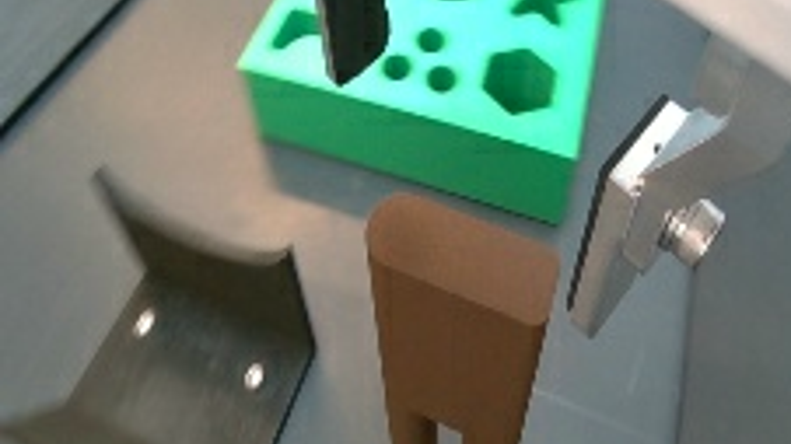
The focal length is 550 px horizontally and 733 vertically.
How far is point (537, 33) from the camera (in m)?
0.385
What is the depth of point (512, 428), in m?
0.207
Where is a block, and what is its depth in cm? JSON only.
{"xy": [463, 305], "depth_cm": 16.9}
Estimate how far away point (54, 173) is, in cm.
39.1
